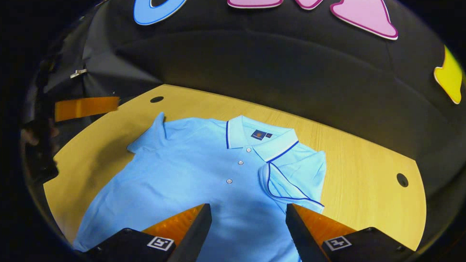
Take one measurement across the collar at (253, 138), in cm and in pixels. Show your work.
True size ≈ 14.8 cm
Endpoints: (226, 131), (291, 148)
Size in pixels = sqrt((291 - 226)^2 + (148 - 131)^2) = 67 px
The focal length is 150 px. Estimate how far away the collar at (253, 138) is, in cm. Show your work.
Depth = focal length * true size / size in pixels = 150 * 14.8 / 67 = 33.1 cm
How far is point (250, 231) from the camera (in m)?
0.170
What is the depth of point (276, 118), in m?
0.410
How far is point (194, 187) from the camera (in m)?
0.218
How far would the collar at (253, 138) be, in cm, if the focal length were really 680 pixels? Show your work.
Depth = focal length * true size / size in pixels = 680 * 14.8 / 67 = 150.2 cm
